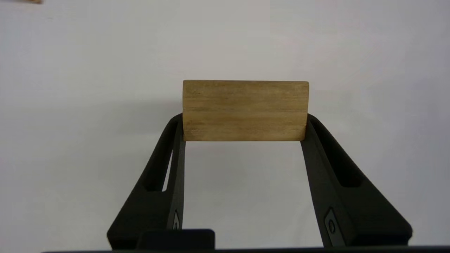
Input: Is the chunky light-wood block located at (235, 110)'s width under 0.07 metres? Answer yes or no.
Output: Yes
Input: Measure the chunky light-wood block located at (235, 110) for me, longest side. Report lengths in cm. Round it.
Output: About 6 centimetres
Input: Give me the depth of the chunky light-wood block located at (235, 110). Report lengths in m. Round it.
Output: About 0.11 metres
